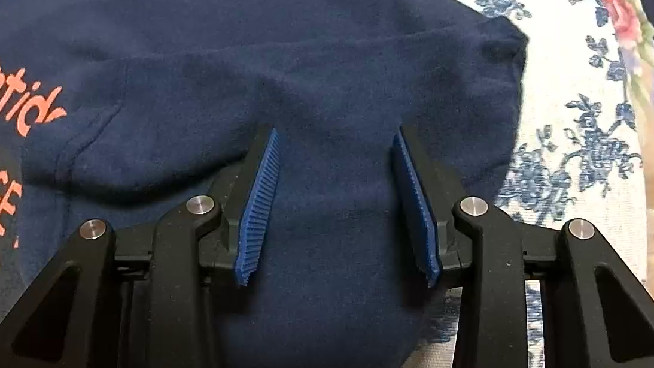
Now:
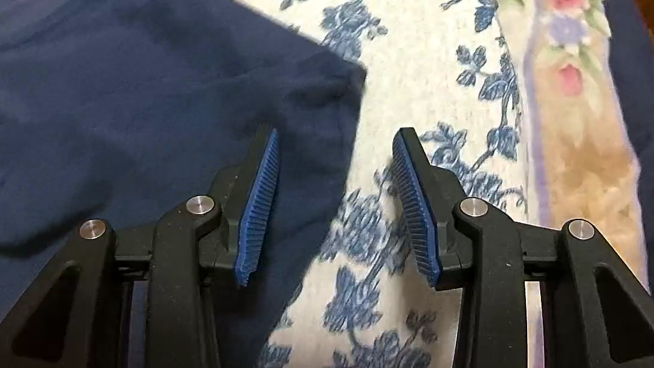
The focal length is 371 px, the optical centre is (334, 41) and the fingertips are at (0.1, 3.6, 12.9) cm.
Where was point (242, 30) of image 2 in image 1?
out of view
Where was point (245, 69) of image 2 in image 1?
[421, 28]
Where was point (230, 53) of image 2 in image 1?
[400, 12]
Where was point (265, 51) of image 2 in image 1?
[438, 14]
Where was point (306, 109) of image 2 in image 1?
[490, 63]
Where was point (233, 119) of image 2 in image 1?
[416, 74]
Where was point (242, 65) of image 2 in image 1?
[416, 24]
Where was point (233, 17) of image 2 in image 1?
out of view
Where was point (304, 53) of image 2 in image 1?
[478, 18]
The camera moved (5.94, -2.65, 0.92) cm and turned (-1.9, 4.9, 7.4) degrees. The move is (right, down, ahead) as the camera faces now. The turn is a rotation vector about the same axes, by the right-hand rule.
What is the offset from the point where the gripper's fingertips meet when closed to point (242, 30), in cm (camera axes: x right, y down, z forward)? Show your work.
In image 1: out of view, so can't triangulate
Estimated depth ≈ 16.3 cm
Right of the camera = (x - centre x) * depth / focal length = (242 - 334) * 16.3 / 371 = -4.0 cm
Down from the camera = (y - centre y) * depth / focal length = (30 - 41) * 16.3 / 371 = -0.5 cm
Offset = (right, down, depth) - fingertips = (-4.0, -0.5, 16.3) - (0.1, 3.6, 12.9) = (-4.1, -4.1, 3.4) cm
Would closing now pinch that exact spot? no
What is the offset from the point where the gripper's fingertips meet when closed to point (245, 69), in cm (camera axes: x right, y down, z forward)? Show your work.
In image 1: (421, 28)
Lens distortion: small
Without the rotation = (421, 28) rotated by (1.9, -4.9, -7.4) degrees = (385, 7)
Disparity in x = 385 - 245 = 140 px
Pixels from centre = 385 - 334 = 51 px
Depth = (focal length * move right - pixels from centre * move ahead) / disparity = (371 * 5.94 - 51 * 0.92) / 140 = (2203.74 - 46.92) / 140 = 2156.82 / 140 = 15.4 cm
Right of the camera = (x - centre x) * depth / focal length = (245 - 334) * 15.4 / 371 = -3.7 cm
Down from the camera = (y - centre y) * depth / focal length = (69 - 41) * 15.4 / 371 = 1.2 cm
Offset = (right, down, depth) - fingertips = (-3.7, 1.2, 15.4) - (0.1, 3.6, 12.9) = (-3.8, -2.4, 2.5) cm
Would closing now pinch that exact spot? no
